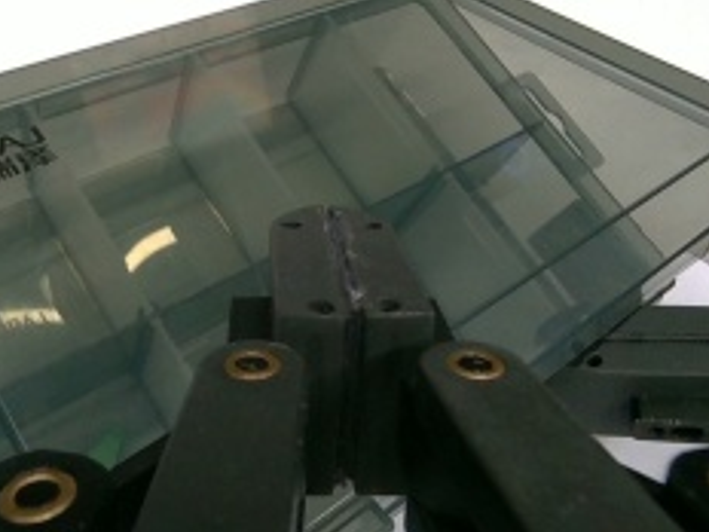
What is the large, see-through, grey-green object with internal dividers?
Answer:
It is a transparent plastic compartment box.
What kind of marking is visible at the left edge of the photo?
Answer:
Black printed characters, partly cut off
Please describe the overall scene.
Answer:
A black gripper with its jaws together occupies the lower centre of the view, with brass-coloured rings at its joints. Behind it is a translucent plastic box divided into compartments, set against a bright white background.
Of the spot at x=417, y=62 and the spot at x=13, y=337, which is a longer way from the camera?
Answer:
spot at x=417, y=62
